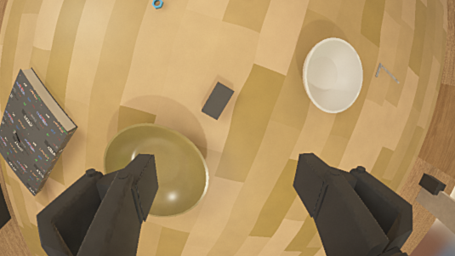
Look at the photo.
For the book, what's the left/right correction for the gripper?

The arm's lateral step to align the jaws with the book is 298 millimetres to the left.

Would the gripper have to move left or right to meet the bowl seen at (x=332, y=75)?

Aligning the TCP with the bowl seen at (x=332, y=75) requires a shift to the right.

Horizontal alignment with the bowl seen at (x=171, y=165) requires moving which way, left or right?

To bring the tool in line with the bowl seen at (x=171, y=165), nudge it left.

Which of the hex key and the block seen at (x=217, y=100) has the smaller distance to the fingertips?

The hand is nearer to either the hex key or the block seen at (x=217, y=100), and that one is the block.

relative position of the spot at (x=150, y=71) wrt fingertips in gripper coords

The end effector reaches the spot at (x=150, y=71) with its fingertips after moving 87 millimetres to the left, 42 millimetres up and 169 millimetres forward.

